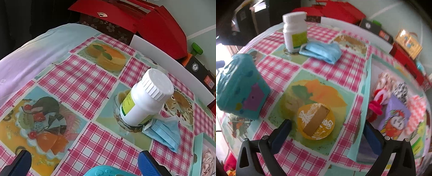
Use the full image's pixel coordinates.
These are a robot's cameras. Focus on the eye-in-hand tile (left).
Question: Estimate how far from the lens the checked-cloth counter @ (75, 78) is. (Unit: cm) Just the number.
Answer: 25.9

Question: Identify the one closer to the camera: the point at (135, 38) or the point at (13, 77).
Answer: point at (13, 77)

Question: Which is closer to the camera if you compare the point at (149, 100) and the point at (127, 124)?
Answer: point at (149, 100)

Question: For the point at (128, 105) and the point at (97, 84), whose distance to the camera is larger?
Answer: point at (97, 84)

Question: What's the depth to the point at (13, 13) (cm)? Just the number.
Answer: 49.6

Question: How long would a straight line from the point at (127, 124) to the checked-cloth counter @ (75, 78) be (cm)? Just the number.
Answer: 13.5

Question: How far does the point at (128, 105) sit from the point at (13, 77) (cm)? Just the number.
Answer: 22.5

